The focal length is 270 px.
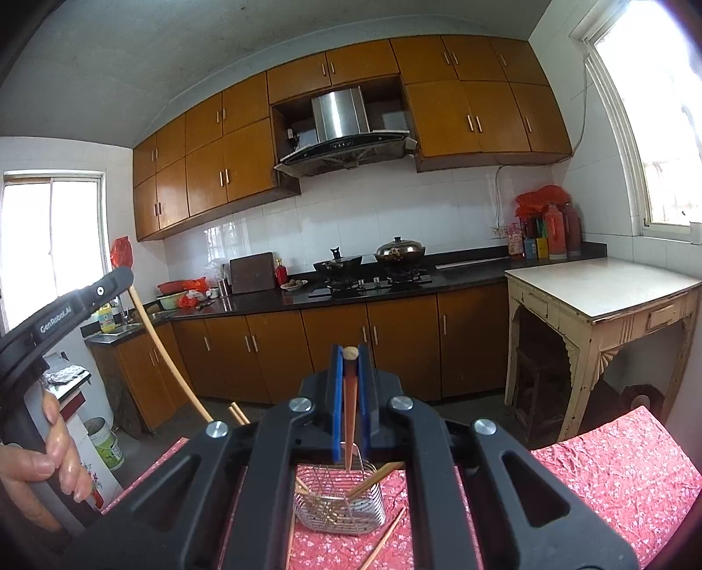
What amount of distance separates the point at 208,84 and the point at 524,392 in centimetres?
310.6

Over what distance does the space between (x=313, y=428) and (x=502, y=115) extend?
6.189ft

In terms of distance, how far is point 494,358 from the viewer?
1359mm

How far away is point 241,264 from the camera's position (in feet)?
6.890

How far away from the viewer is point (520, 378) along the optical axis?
1150 mm

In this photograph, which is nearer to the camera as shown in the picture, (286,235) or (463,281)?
(463,281)

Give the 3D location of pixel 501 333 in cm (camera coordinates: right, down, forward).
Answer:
(84.7, 26.6, 132.3)

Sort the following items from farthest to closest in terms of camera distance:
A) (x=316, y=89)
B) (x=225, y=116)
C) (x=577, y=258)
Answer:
(x=225, y=116)
(x=316, y=89)
(x=577, y=258)

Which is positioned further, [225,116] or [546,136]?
[225,116]

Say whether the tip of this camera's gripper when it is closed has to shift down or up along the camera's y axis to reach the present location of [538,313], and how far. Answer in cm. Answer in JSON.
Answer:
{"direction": "down", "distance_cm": 7.1}

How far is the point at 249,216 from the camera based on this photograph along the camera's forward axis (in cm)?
208.0

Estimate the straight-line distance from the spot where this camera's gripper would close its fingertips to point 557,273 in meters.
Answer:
1.274

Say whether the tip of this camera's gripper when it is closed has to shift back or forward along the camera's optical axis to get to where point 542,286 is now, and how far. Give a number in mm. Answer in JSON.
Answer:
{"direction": "forward", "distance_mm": 716}

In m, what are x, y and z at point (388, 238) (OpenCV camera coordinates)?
(0.271, -0.341, 1.901)

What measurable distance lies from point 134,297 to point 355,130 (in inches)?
66.32

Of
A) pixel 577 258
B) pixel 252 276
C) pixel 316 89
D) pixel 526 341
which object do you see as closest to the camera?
pixel 526 341

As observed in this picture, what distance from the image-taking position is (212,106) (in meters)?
1.562

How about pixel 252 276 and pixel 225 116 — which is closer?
pixel 225 116

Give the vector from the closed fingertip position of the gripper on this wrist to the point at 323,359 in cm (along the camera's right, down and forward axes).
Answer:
(-16.0, 39.7, 142.0)

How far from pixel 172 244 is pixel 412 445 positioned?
294.5 centimetres

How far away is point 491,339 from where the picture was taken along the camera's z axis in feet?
4.402

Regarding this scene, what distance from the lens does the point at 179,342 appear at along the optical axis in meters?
1.774

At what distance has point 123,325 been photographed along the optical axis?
157.8cm

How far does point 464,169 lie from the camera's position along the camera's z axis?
1.699 m

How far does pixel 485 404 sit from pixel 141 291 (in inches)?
114.85

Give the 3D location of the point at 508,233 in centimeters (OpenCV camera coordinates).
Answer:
(112.3, -37.1, 165.1)

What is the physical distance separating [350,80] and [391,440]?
1893 mm
